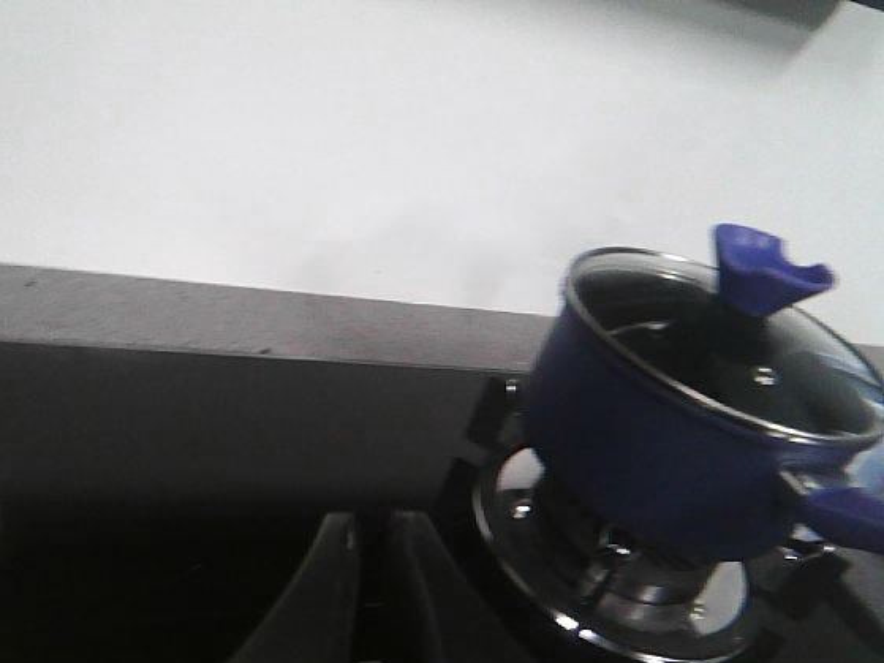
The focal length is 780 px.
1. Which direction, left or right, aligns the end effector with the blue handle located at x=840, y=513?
Right.
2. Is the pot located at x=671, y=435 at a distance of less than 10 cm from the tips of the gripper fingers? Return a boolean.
False
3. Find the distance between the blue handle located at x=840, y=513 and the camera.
About 31.5 cm.
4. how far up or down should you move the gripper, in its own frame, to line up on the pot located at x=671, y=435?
Down by 8.5 cm.
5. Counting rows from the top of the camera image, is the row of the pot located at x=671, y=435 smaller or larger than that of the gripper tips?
Smaller.
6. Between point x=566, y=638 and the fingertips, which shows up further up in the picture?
The fingertips.
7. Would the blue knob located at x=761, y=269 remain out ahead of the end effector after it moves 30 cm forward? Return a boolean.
False
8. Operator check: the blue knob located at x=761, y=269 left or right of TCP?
Right.
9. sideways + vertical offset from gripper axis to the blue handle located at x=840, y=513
Right by 18.7 cm, down by 10.0 cm.
